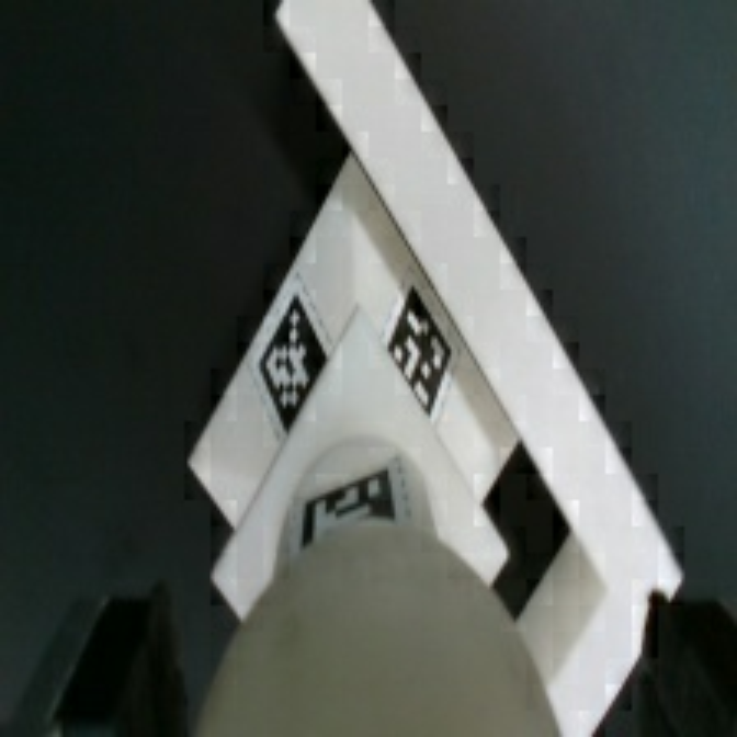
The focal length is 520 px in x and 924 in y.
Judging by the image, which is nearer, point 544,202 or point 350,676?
point 350,676

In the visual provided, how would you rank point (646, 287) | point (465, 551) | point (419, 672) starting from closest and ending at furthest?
point (419, 672) → point (465, 551) → point (646, 287)

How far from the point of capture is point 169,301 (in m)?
0.190

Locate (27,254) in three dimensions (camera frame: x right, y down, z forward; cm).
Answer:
(-12.3, -2.2, 18.5)

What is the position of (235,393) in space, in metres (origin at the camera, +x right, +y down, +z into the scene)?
(-0.049, 0.006, 0.186)

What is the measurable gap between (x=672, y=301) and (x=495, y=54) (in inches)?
3.46

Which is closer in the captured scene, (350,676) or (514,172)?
(350,676)

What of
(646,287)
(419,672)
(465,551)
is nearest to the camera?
(419,672)

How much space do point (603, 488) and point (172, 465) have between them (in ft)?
0.509

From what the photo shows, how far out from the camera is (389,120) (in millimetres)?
157

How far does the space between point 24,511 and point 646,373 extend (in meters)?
0.240

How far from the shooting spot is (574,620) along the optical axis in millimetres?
188

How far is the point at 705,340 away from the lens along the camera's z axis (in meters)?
0.204

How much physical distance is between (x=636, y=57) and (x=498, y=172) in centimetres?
5.5

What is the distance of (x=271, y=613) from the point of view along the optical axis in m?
0.074

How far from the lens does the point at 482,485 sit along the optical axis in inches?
7.48

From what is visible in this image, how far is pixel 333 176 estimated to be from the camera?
0.188 m

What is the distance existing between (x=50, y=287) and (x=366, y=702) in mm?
175

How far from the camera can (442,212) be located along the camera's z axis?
0.527ft

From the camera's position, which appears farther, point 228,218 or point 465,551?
point 228,218

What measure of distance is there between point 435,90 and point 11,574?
190 millimetres

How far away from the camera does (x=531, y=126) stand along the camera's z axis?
0.624 ft

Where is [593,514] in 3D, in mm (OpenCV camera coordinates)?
(75, 29, 177)
